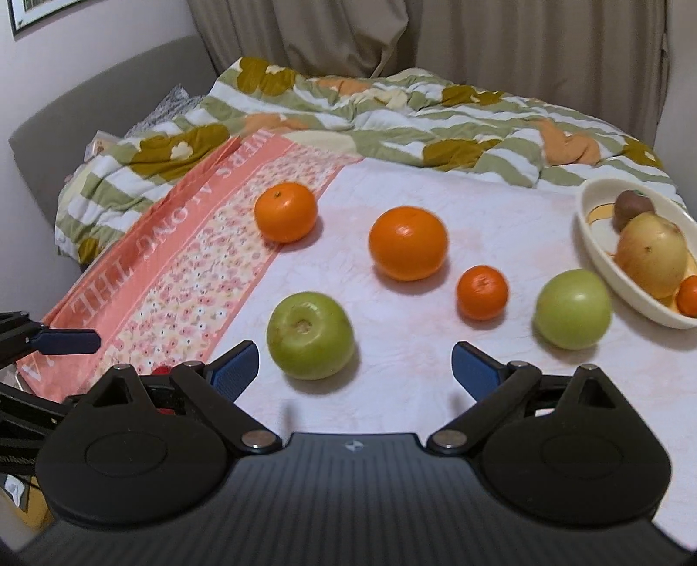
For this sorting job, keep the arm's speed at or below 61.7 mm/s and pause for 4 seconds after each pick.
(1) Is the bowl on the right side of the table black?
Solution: No, the bowl on the right is white.
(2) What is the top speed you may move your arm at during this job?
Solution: 61.7 mm/s
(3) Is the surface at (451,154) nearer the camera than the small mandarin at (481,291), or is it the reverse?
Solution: small mandarin at (481,291)
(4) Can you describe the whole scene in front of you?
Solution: Several orange and green fruits are spread over a pale cloth, with a bowl holding more produce on the right. Behind them are a patterned bedspread, a grey headboard and closed curtains. Dark gripper parts fill the bottom of the view.
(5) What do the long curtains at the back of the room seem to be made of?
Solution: Fabric
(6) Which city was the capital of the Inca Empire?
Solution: Cusco was the capital of the Inca Empire.
